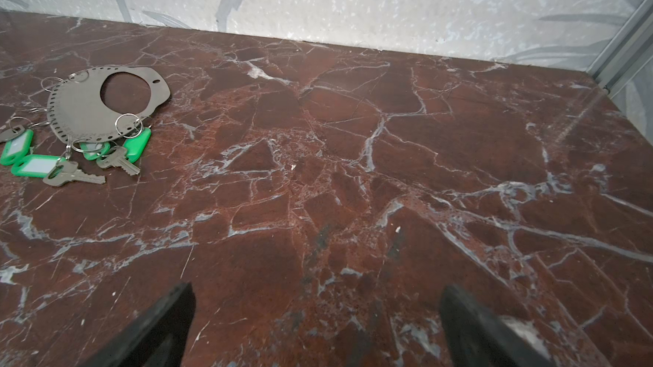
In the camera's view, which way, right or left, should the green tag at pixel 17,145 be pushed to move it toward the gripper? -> Right
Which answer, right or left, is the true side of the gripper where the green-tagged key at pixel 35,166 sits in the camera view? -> Left
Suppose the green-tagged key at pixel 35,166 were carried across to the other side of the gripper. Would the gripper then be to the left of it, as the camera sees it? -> Yes
